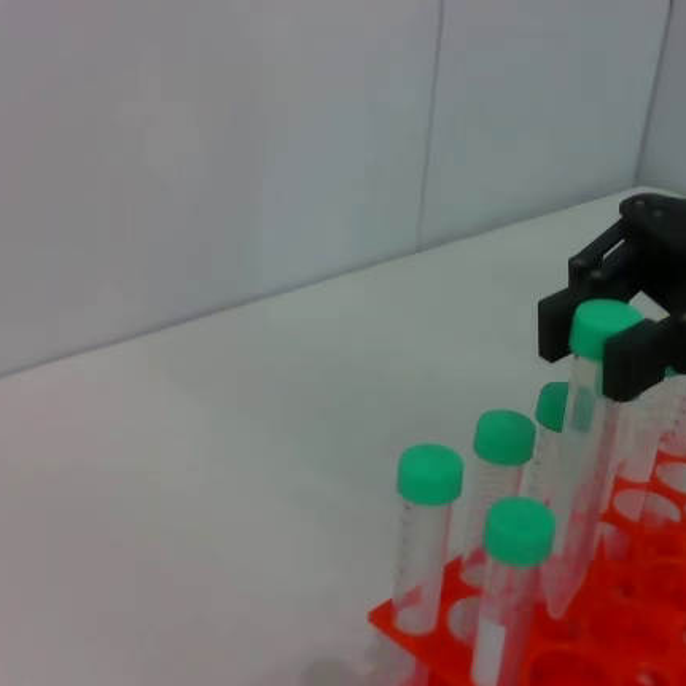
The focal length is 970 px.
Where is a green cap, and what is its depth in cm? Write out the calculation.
Pixel: (521, 524)
Opposite edges: (486, 532), (554, 532)
Span in pixels = 554 - 486 = 68 px
Physical span ≈ 2.0 cm
Depth = focal length × physical span / span in pixels = 970 × 2.0 / 68 = 28.5 cm
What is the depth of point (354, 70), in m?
0.67
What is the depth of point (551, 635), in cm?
34.2
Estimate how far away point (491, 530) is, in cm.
28.5
